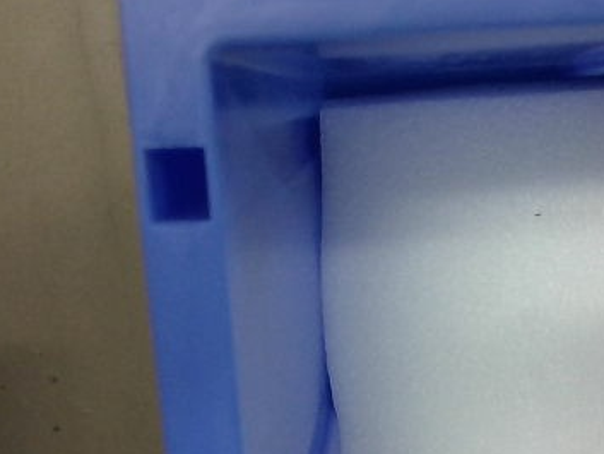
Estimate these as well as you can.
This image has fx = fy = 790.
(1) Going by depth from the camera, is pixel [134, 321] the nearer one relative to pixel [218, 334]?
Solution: no
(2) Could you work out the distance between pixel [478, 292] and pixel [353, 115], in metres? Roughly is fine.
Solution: 0.06 m
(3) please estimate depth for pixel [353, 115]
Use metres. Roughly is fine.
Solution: 0.23 m
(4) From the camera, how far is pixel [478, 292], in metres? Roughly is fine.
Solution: 0.23 m
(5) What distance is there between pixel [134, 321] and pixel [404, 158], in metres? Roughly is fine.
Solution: 0.10 m
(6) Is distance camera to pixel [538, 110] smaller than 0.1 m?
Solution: no
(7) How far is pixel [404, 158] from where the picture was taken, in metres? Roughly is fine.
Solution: 0.23 m
